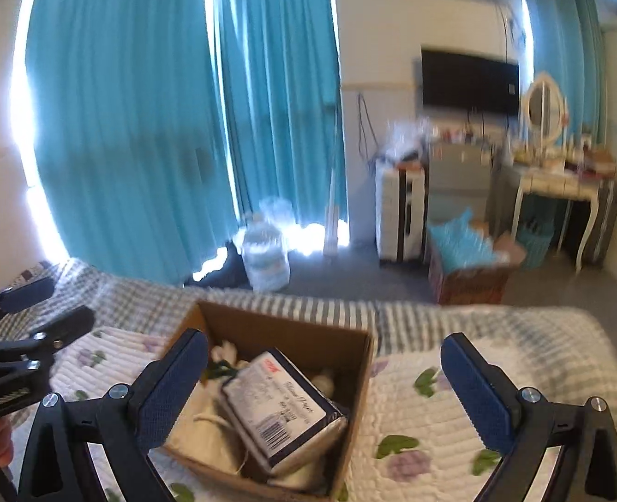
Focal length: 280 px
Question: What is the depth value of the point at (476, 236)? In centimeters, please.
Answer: 121.4 centimeters

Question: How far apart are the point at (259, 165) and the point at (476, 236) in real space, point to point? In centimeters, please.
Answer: 158.1 centimeters

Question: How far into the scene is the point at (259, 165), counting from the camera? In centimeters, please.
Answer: 207.8 centimeters

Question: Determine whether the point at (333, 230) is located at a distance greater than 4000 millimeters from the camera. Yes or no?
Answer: No

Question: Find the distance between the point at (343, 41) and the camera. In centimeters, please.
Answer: 150.7 centimeters

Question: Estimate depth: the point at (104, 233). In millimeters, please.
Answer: 1055 millimeters

